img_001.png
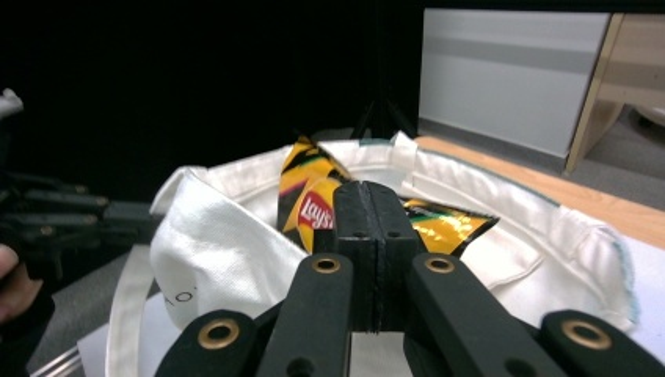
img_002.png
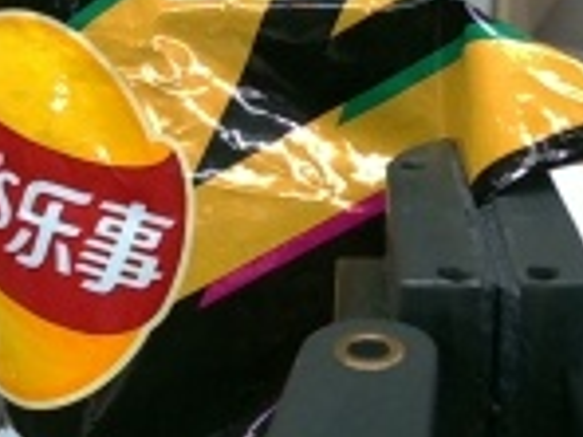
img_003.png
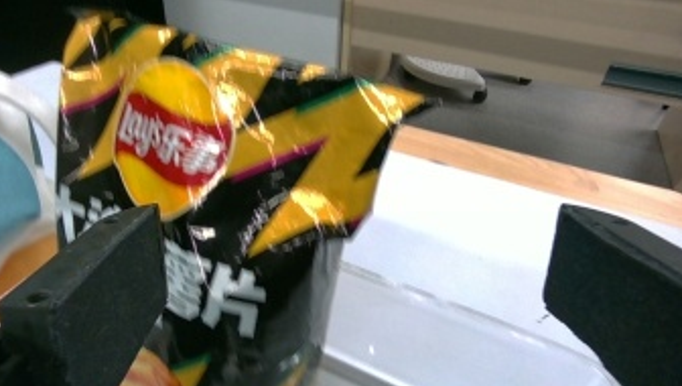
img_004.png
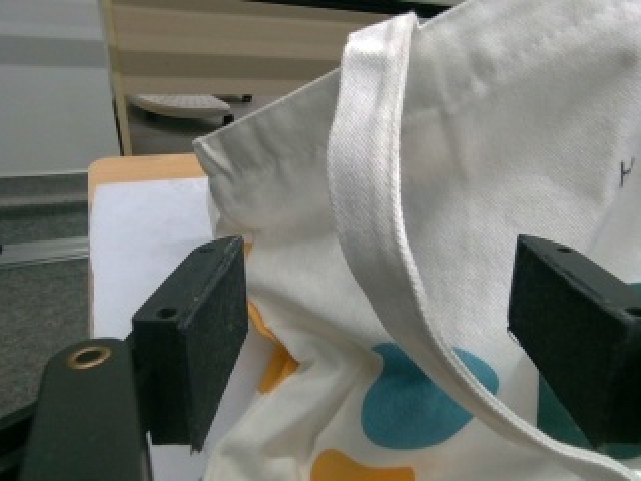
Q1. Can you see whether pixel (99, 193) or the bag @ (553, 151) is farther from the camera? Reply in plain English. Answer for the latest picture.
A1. Comparing pixel (99, 193) with the bag @ (553, 151), the object at greater depth is pixel (99, 193).

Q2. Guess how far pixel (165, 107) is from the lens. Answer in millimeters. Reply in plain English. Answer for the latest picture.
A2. Pixel (165, 107) appears at a camera distance of 1859 millimeters.

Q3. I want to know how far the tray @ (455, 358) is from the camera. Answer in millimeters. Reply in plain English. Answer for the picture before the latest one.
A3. The tray @ (455, 358) is at a depth of 274 millimeters.

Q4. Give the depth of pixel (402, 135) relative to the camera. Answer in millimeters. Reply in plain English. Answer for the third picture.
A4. From the look of it, pixel (402, 135) is 519 millimeters from the camera.

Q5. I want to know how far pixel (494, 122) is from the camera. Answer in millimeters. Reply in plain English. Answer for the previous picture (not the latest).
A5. The distance between the lens and pixel (494, 122) is 1785 millimeters.

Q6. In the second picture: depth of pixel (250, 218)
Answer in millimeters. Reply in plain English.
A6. Pixel (250, 218) appears at a camera distance of 127 millimeters.

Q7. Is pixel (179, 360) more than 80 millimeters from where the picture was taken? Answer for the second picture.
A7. yes

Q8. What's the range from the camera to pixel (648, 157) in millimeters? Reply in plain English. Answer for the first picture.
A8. Seen from the camera, pixel (648, 157) lies at a depth of 1387 millimeters.

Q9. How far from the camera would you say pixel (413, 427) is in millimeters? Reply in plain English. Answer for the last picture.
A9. In camera coordinates, pixel (413, 427) has a depth of 180 millimeters.

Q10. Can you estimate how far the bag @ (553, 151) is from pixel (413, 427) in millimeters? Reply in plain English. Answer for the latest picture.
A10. A straight line from pixel (413, 427) to the bag @ (553, 151) would be 124 millimeters long.

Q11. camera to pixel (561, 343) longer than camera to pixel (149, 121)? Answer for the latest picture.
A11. no

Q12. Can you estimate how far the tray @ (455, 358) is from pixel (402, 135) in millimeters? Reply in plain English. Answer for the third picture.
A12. In the real scene, pixel (402, 135) and the tray @ (455, 358) are separated by 297 millimeters, point to point.

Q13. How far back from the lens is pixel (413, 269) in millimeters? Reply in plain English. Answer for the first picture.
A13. Pixel (413, 269) is at a depth of 71 millimeters.

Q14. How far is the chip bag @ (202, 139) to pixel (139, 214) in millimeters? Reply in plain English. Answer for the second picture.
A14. A string stretched from the chip bag @ (202, 139) to pixel (139, 214) would measure 14 millimeters.

